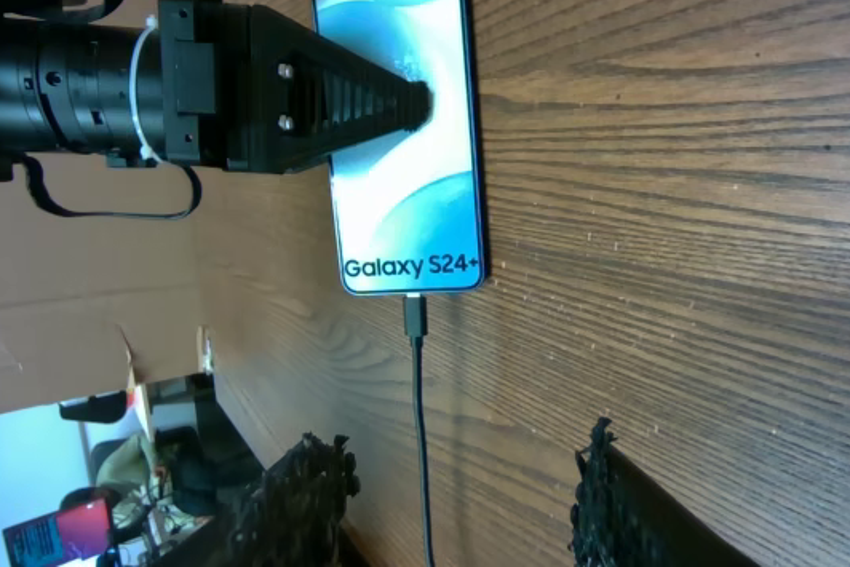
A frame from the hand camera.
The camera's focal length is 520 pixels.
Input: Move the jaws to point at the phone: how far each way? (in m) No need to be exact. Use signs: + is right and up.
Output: -0.03, 0.01
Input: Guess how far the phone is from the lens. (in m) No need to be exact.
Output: 0.25
